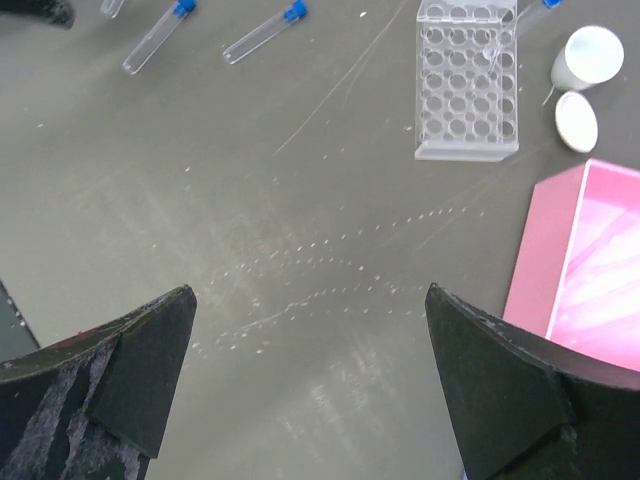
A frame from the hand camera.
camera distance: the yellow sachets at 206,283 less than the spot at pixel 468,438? I can't spot any yellow sachets.
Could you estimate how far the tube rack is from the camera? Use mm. About 313 mm.
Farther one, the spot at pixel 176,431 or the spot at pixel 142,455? The spot at pixel 176,431.
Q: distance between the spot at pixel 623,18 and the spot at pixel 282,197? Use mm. About 344 mm.
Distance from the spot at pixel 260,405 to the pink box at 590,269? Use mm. About 303 mm.
